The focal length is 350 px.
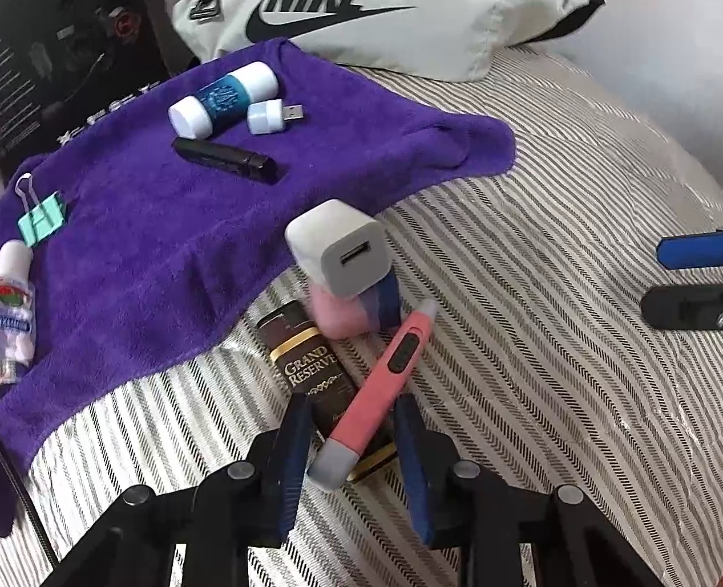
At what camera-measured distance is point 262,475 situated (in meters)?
0.07

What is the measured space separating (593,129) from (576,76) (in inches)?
5.93

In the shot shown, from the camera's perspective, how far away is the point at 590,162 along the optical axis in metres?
0.22

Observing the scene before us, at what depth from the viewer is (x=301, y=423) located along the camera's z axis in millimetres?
99

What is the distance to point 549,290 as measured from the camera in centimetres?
15.9

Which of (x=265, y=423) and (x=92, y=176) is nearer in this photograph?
(x=265, y=423)

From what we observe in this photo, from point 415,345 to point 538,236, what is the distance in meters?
0.11

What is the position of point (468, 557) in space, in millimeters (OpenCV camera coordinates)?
(21, 49, 49)

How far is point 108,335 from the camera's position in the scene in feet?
0.37

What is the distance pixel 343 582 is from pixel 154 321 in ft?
0.41

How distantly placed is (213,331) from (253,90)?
0.18 meters

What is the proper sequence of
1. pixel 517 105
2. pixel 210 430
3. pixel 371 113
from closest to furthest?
pixel 210 430 → pixel 371 113 → pixel 517 105

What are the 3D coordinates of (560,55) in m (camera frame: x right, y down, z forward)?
(0.284, -0.344, 0.353)

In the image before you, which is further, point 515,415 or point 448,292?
point 448,292

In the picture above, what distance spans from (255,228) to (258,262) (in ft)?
0.06

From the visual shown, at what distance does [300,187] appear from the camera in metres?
0.14

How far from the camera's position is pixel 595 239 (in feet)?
0.58

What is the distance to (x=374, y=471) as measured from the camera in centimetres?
11.7

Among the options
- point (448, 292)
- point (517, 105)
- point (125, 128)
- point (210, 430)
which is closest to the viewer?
point (210, 430)

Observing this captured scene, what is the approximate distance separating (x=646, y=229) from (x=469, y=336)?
0.17 meters

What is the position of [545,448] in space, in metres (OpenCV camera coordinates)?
(0.078, 0.064, 0.121)

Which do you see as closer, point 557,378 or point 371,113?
point 557,378

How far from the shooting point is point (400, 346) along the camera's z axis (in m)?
0.13
